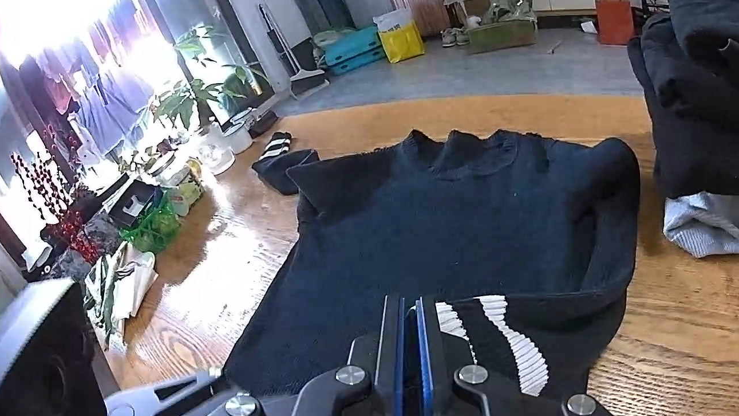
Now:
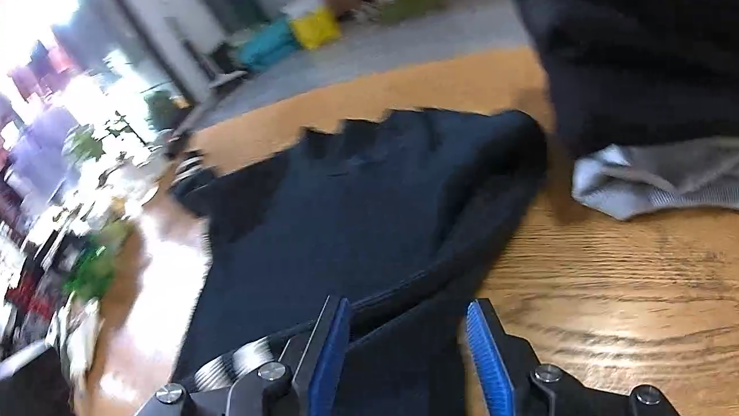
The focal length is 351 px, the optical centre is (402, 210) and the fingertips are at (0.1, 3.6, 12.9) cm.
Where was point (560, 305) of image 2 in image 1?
[644, 321]
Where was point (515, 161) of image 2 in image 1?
[614, 194]
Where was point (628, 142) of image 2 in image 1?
[715, 191]
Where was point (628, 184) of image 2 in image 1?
[707, 227]
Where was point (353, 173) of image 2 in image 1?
[463, 181]
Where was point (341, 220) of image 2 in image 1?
[449, 220]
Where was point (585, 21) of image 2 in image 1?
[694, 81]
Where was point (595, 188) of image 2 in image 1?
[680, 227]
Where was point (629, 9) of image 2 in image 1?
[729, 77]
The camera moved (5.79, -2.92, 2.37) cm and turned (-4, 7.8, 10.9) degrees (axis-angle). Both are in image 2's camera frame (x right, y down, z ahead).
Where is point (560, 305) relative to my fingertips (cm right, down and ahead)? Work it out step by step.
Same point in image 1: (644, 321)
Lens distortion: too large to triangulate
Depth ≈ 21.8 cm
Right of the camera ≈ 10.9 cm
Down from the camera ≈ 6.5 cm
From the fingertips = (right, down, depth) − fingertips = (10.9, 6.5, 21.8) − (0.1, 3.6, 12.9) = (10.8, 2.9, 8.9) cm
If I closed now, would that point be between the fingertips? no
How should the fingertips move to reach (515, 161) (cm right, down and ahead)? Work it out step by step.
Same point in image 1: (614, 194)
Lens distortion: too large to triangulate
Depth ≈ 30.3 cm
Right of the camera ≈ 10.2 cm
Down from the camera ≈ -4.4 cm
From the fingertips = (right, down, depth) − fingertips = (10.2, -4.4, 30.3) − (0.1, 3.6, 12.9) = (10.1, -8.0, 17.4) cm
If I closed now, would that point be between the fingertips? no
